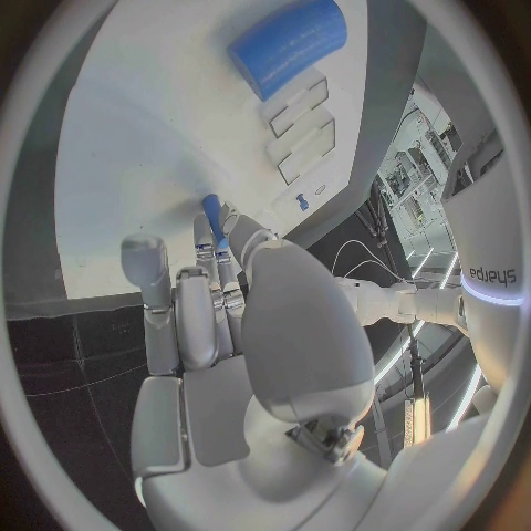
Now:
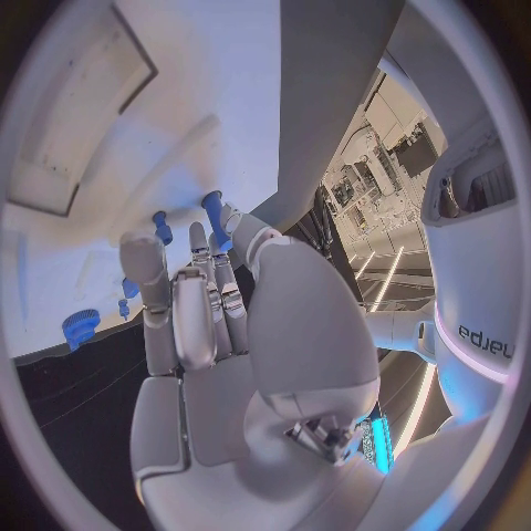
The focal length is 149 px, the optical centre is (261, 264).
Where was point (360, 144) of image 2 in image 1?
[411, 129]
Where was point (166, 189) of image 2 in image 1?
[305, 183]
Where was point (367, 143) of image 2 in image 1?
[418, 127]
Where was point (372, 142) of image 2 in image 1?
[423, 126]
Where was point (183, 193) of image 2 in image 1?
[309, 185]
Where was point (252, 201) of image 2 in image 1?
[333, 192]
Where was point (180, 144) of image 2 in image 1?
[317, 163]
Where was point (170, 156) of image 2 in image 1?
[313, 168]
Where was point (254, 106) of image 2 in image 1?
[345, 145]
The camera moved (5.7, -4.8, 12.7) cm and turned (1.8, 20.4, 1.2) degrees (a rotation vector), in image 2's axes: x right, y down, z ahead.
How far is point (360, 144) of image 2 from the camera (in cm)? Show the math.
In image 1: (411, 129)
Lens distortion: too large to triangulate
Depth by eye ≈ 167.4 cm
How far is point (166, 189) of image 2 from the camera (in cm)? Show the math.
In image 1: (305, 183)
Lens distortion: too large to triangulate
Depth by eye ≈ 9.1 cm
